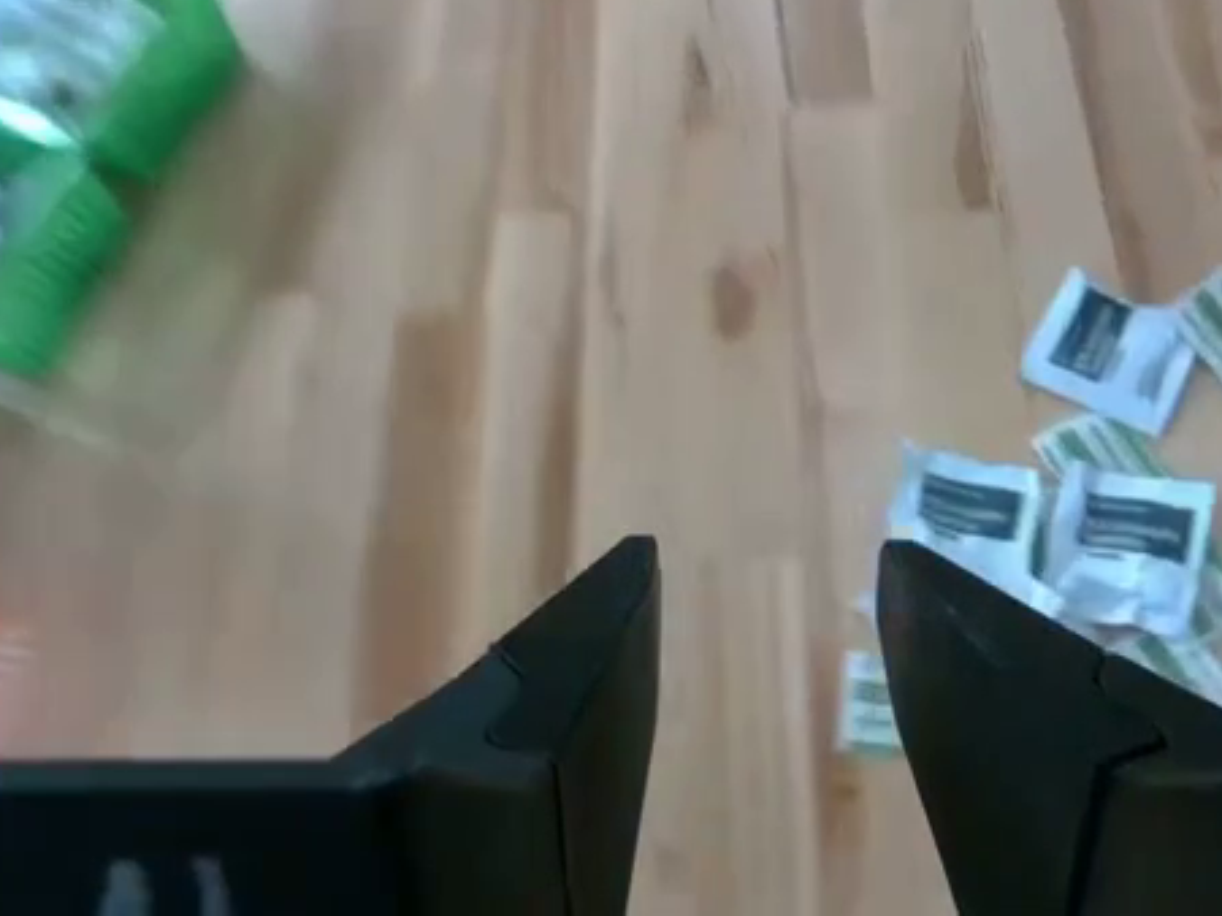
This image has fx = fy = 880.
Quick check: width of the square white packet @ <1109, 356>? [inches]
2.2 in.

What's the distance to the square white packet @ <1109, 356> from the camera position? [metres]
0.333 m.

